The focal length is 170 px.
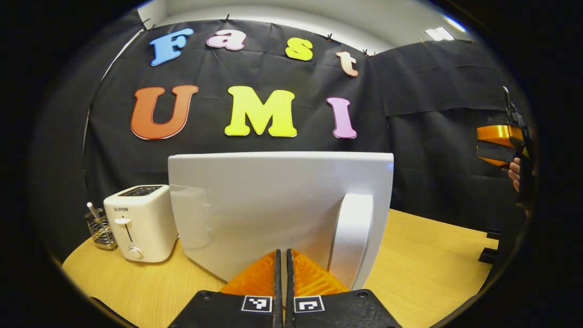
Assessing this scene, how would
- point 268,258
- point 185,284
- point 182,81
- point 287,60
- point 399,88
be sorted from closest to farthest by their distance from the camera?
1. point 268,258
2. point 185,284
3. point 182,81
4. point 287,60
5. point 399,88

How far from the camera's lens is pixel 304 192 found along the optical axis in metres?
0.141

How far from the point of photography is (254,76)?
2.413 ft

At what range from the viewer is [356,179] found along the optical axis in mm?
128

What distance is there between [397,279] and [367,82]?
129.5 centimetres

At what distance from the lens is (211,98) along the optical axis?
2.126 ft

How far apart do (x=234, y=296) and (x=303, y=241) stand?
0.092m

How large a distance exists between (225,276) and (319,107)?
0.890 m

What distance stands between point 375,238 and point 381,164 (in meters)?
0.073

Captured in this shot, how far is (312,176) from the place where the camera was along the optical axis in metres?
0.139

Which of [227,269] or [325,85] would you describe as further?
[325,85]

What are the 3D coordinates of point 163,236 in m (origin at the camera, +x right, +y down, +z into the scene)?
(-0.265, 0.164, 0.250)

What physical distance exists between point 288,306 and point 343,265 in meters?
0.066

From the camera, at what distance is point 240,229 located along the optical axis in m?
0.169

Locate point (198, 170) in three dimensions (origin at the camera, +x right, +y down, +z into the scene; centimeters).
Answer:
(-11.8, 0.7, 19.4)

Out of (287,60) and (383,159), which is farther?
(287,60)

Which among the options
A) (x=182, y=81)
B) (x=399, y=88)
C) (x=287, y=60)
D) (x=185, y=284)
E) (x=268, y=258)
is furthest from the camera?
(x=399, y=88)

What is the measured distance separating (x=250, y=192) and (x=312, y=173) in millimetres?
65

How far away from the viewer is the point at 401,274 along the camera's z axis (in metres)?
0.233

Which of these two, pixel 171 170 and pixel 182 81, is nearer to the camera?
pixel 171 170

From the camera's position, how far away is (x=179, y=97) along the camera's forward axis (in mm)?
575

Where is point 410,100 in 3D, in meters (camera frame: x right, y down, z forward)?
(0.804, -0.508, 0.883)

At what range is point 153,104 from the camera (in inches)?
20.06
